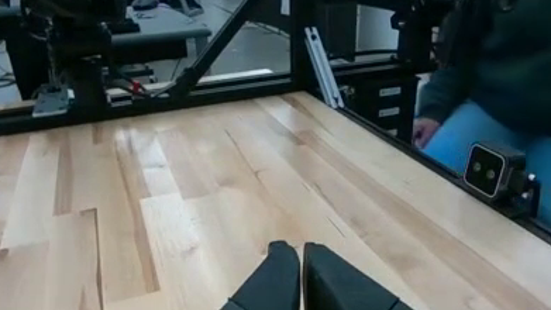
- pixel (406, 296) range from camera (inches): 13.2
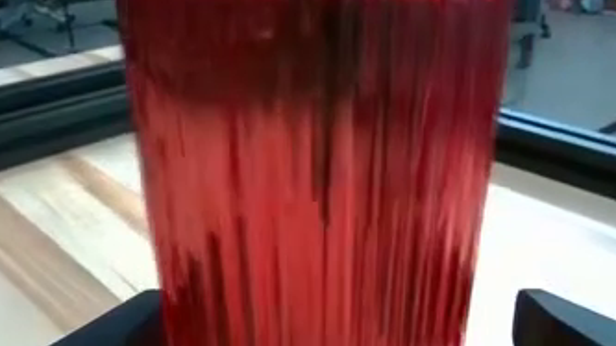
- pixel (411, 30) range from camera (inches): 2.6
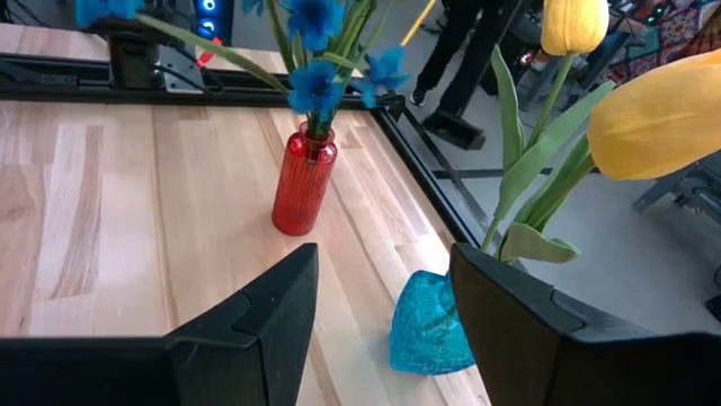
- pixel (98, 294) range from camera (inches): 12.4
